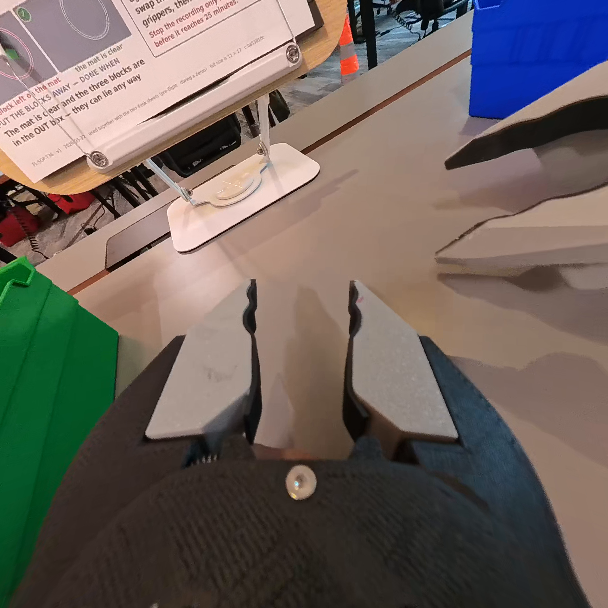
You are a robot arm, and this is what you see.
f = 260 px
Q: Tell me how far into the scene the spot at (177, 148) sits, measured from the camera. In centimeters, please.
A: 156.6
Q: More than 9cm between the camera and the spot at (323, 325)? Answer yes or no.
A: yes
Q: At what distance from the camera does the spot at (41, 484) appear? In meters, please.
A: 0.142
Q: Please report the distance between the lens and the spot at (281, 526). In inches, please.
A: 1.7
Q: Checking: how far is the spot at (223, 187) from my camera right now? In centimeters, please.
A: 38.6
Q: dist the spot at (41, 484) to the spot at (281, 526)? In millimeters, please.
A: 183
